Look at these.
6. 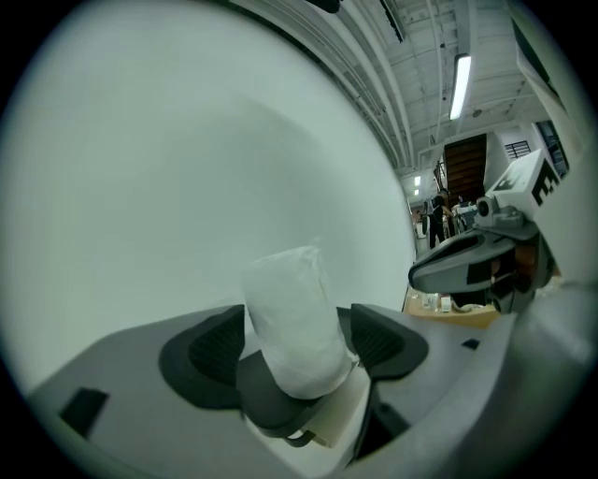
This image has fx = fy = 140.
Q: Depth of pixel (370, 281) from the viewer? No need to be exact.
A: about 0.38 m
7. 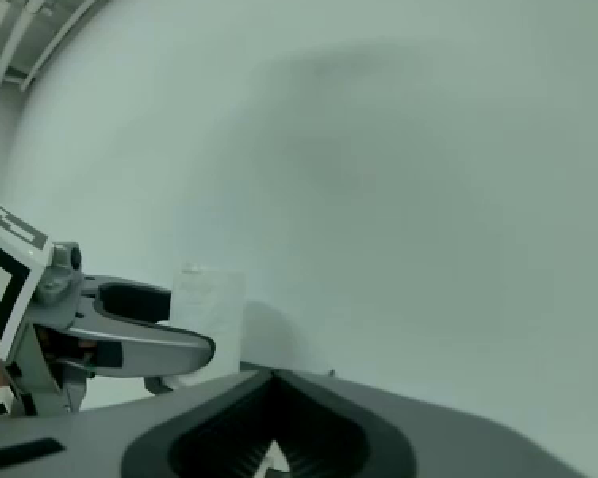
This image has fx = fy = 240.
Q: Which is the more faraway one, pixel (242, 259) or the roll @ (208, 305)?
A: pixel (242, 259)
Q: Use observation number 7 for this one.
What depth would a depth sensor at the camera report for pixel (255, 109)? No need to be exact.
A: about 0.28 m
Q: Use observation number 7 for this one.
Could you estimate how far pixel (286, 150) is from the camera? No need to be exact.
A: about 0.26 m
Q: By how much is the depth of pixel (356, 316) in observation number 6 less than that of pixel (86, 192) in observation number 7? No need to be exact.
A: 0.32 m
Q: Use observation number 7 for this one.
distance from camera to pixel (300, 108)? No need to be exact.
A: about 0.26 m
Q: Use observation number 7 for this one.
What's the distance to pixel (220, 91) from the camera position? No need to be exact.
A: about 0.31 m
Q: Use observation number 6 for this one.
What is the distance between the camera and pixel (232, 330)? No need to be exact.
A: about 0.07 m
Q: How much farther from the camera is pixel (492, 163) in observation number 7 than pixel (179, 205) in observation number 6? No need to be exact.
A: 0.10 m
